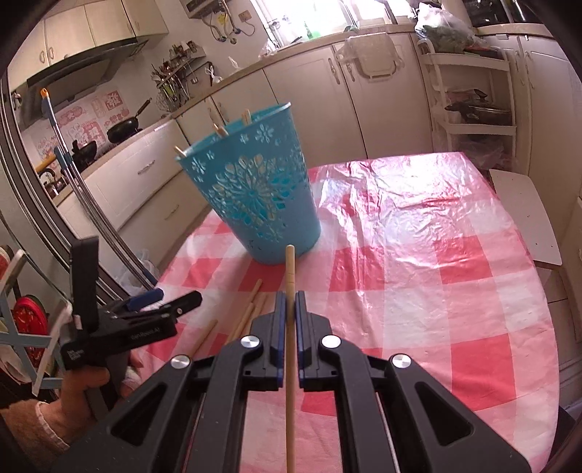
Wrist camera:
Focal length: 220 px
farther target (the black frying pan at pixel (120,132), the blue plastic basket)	black frying pan
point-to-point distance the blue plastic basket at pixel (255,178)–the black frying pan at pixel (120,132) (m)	1.602
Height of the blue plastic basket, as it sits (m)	0.154
